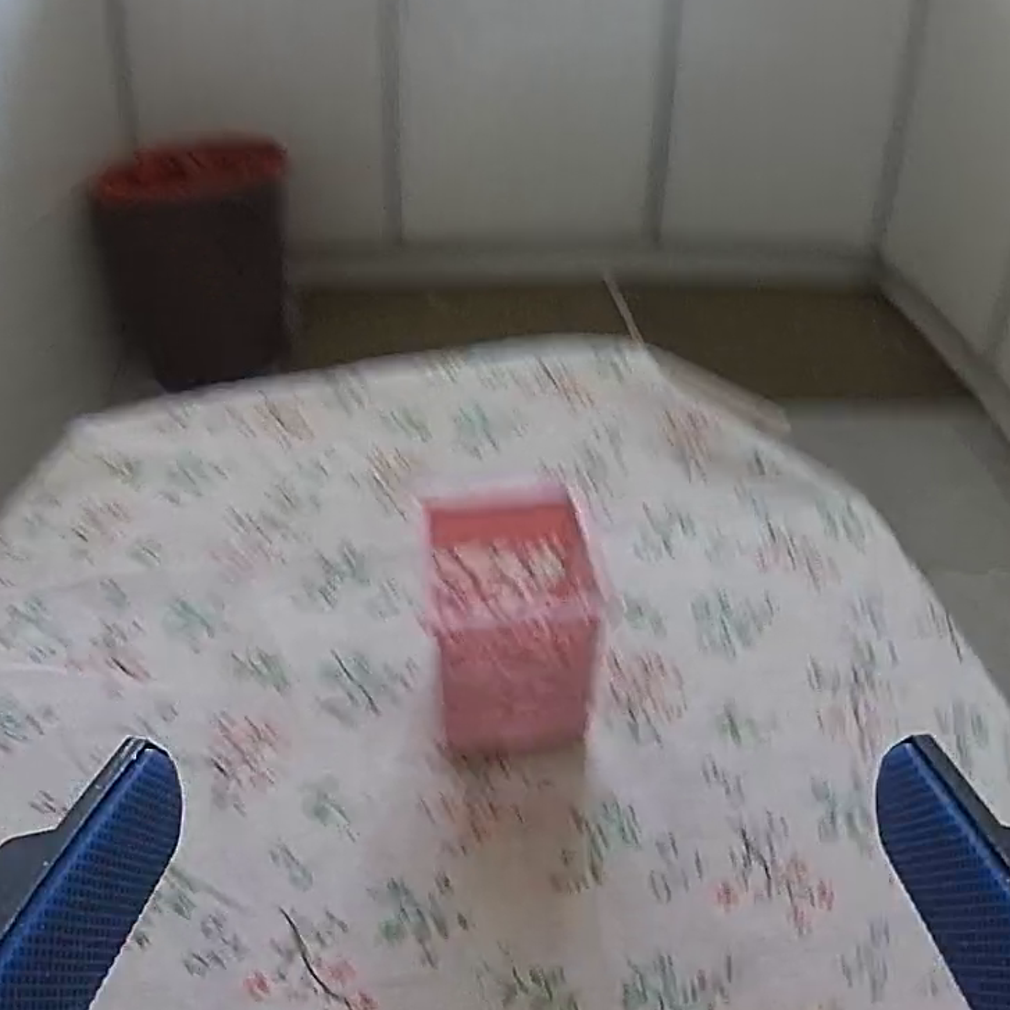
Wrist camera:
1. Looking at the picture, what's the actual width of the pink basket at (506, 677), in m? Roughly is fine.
Roughly 0.07 m.
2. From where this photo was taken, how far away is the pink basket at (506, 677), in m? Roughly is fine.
Close to 0.36 m.
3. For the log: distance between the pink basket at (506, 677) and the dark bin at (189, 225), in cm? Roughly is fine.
Around 80 cm, point to point.
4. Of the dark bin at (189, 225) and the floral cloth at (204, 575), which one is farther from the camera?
My answer is the dark bin.
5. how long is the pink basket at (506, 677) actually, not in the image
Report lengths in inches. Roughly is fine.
Around 5 in long.
